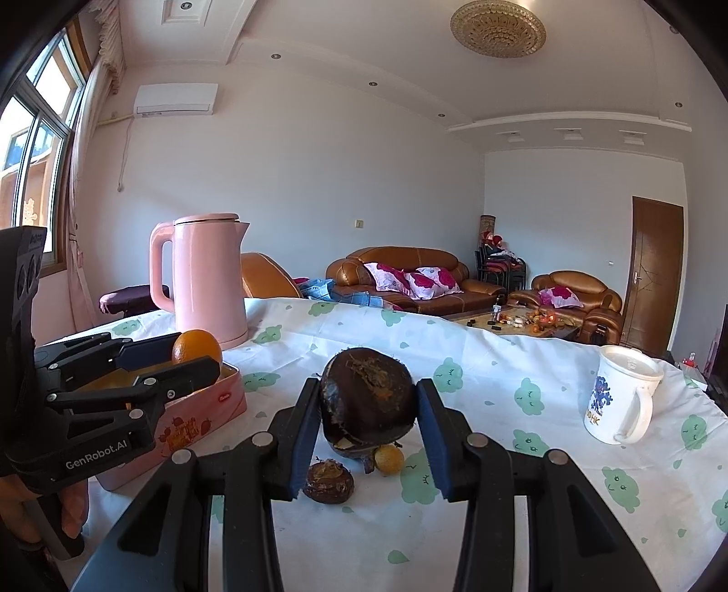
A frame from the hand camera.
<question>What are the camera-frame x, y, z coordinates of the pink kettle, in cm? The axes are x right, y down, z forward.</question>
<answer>(-26.1, -2.0, 40.6)</answer>
